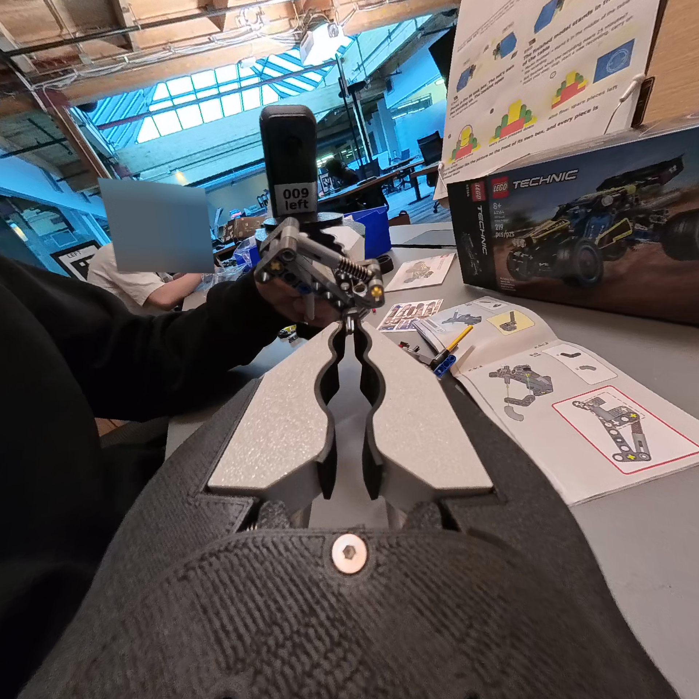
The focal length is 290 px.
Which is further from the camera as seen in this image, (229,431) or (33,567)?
(33,567)

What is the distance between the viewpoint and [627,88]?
0.288 m

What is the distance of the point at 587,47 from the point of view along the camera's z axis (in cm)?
32.4

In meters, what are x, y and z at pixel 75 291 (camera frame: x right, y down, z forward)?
(-0.327, -0.069, 0.349)

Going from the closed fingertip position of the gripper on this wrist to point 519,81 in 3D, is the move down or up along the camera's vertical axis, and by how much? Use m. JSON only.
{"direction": "up", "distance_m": 0.344}

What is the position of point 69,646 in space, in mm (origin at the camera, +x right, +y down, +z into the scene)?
(-41, 43, 43)

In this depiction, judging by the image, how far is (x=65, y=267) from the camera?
62.96 inches

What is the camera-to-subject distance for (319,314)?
284mm

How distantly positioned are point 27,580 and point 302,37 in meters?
6.178

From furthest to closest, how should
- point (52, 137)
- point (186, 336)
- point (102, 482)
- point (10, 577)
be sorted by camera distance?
point (52, 137) → point (186, 336) → point (102, 482) → point (10, 577)

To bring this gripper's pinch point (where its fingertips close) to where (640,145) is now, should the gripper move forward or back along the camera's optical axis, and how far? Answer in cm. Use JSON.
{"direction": "forward", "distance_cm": 5.7}

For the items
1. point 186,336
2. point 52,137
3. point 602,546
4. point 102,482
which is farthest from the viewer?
point 52,137

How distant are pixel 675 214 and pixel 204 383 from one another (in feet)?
1.597

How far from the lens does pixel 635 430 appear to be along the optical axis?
183 mm

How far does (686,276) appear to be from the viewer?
222 millimetres

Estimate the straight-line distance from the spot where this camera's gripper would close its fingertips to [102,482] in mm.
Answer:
290

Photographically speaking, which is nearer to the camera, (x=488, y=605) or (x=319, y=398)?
(x=488, y=605)

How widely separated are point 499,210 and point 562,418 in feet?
0.770

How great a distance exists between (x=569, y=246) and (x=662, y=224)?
2.59 inches

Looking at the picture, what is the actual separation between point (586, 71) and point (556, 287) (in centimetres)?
24.8

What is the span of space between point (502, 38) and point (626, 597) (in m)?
0.624

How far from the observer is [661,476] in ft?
0.525

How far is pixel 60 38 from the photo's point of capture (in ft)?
11.026

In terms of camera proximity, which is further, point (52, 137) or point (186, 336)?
point (52, 137)

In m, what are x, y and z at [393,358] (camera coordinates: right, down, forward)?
(0.015, 0.003, 0.104)

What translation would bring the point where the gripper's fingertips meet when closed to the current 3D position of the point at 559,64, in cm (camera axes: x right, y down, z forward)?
(25.0, -32.5, 19.8)

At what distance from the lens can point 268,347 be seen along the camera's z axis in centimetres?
49.0
